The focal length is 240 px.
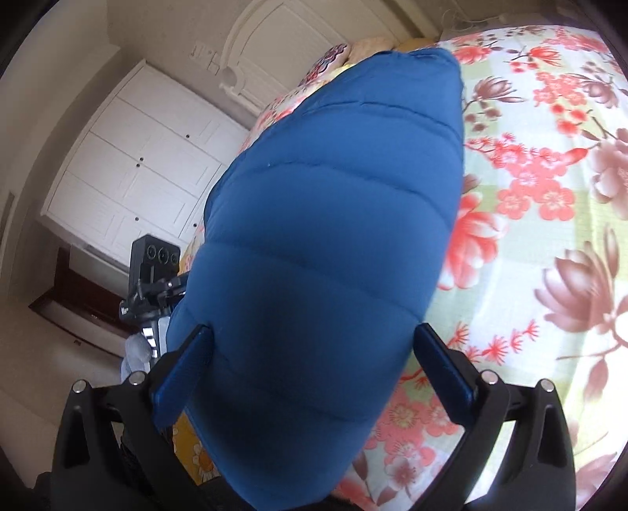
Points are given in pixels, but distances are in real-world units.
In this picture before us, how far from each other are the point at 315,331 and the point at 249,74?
1.785m

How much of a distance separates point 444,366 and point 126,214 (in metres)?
2.275

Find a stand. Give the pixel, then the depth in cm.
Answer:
(157, 255), 30.8 cm

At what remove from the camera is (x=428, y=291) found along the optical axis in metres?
0.106

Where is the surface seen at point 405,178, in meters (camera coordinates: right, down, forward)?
(0.044, -0.038, 0.104)

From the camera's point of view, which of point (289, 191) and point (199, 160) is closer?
point (289, 191)

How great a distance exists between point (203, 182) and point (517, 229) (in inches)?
87.93

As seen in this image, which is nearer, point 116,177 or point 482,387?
point 482,387

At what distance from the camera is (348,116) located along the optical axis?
114 mm

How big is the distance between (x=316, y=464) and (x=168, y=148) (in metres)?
2.280

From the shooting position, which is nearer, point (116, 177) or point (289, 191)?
point (289, 191)

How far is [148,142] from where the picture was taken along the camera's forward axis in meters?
1.543

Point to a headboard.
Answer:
(283, 51)

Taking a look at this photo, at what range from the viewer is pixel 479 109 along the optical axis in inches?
5.93

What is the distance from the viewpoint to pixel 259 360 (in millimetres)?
94

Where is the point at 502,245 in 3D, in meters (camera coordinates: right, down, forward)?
(0.107, -0.008, 0.105)

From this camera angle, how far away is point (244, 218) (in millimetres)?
115

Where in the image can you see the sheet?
(530, 197)

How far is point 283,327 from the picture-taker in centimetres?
9.5

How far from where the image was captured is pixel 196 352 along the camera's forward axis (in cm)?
8.8
